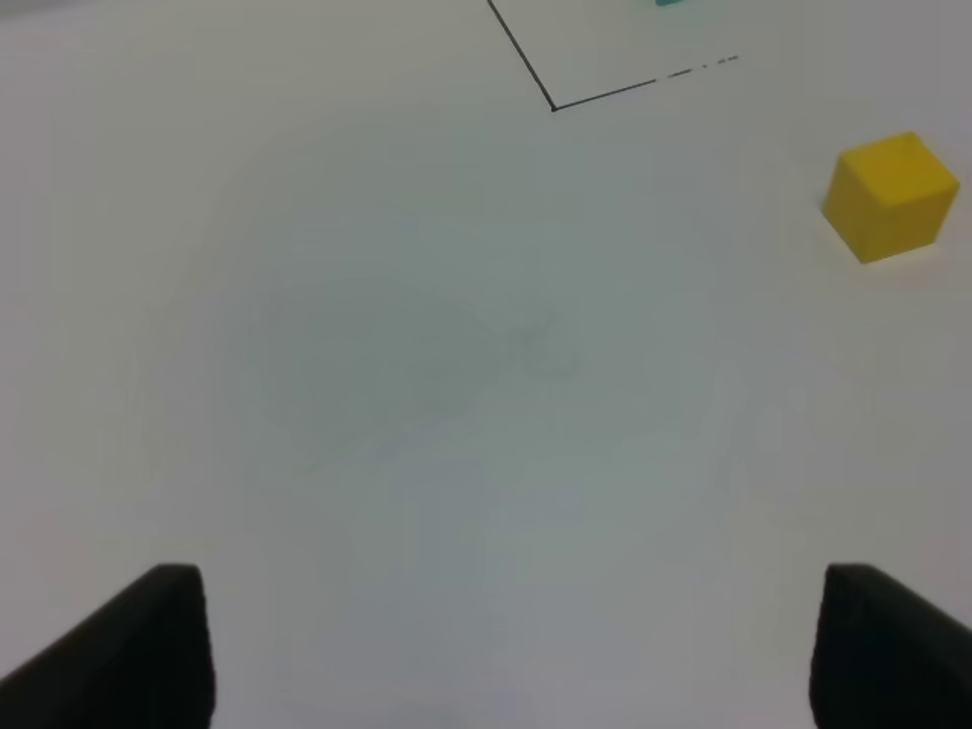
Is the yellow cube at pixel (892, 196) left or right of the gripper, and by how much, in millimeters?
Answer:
Right by 176 millimeters
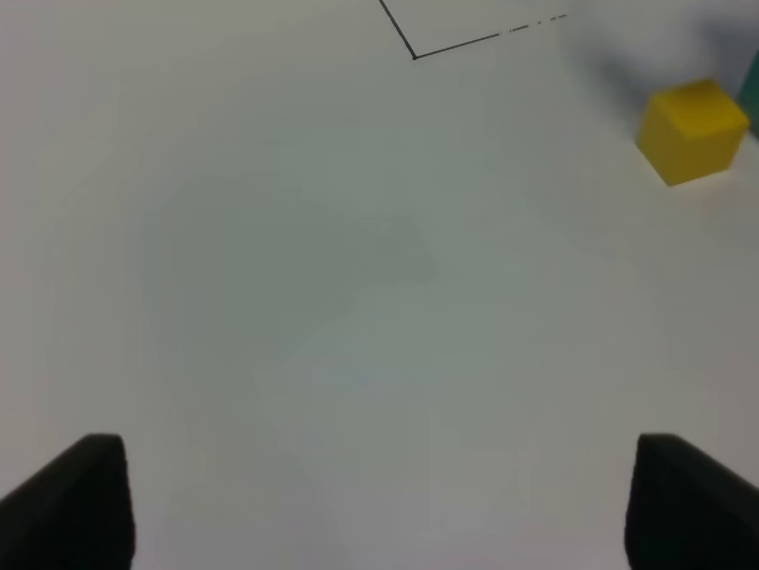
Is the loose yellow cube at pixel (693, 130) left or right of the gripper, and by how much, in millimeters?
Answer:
Right by 176 millimeters
